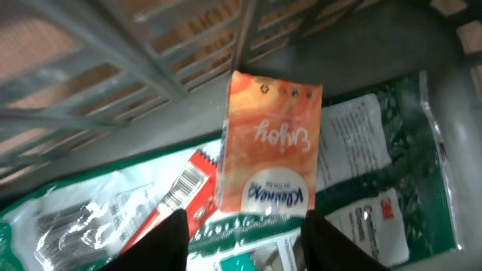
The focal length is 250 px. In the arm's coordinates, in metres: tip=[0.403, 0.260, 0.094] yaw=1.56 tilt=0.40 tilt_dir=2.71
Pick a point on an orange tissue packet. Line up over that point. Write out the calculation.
Orange tissue packet: at (272, 143)
Spot straight below the gripper: (231, 197)
Error right in the image ≈ 0.021 m
Error up in the image ≈ 0.026 m
Image right, in the arm's axes = (cos(yaw), sin(yaw)) = (cos(1.56), sin(1.56)) = (0.011, 1.000)
Image up, in the arm's axes = (-sin(yaw), cos(yaw)) = (-1.000, 0.011)
Move = error right * image right + error up * image up = 0.021 * (0.011, 1.000) + 0.026 * (-1.000, 0.011) = (-0.026, 0.021) m
Goal = tip + move = (0.403, 0.260) + (-0.026, 0.021) = (0.377, 0.281) m
Length of the move = sqrt((-0.026)^2 + 0.021^2) = 0.033 m
Lined up to begin with (within 0.02 m)? 0.033 >= 0.02, so no
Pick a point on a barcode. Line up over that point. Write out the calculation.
Barcode: at (184, 187)
Spot straight below the gripper: (231, 197)
Error right in the image ≈ -0.025 m
Error up in the image ≈ -0.002 m
Image right, in the arm's axes = (cos(yaw), sin(yaw)) = (cos(1.56), sin(1.56)) = (0.011, 1.000)
Image up, in the arm's axes = (-sin(yaw), cos(yaw)) = (-1.000, 0.011)
Move = error right * image right + error up * image up = -0.025 * (0.011, 1.000) + (-0.002) * (-1.000, 0.011) = (0.002, -0.025) m
Goal = tip + move = (0.403, 0.260) + (0.002, -0.025) = (0.405, 0.235) m
Length of the move = sqrt(0.002^2 + (-0.025)^2) = 0.025 m
Lined up to begin with (within 0.02 m)? 0.025 >= 0.02, so no
